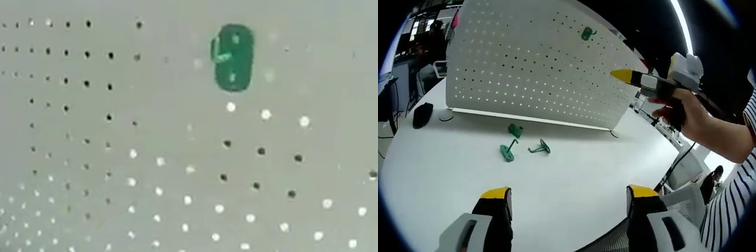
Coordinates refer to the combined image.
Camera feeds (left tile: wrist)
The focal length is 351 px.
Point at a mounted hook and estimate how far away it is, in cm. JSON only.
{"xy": [232, 57], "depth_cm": 22.6}
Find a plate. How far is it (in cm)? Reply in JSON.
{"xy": [368, 224], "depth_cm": 20.3}
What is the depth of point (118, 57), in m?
0.27
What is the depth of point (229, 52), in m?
0.23
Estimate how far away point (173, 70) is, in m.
0.25
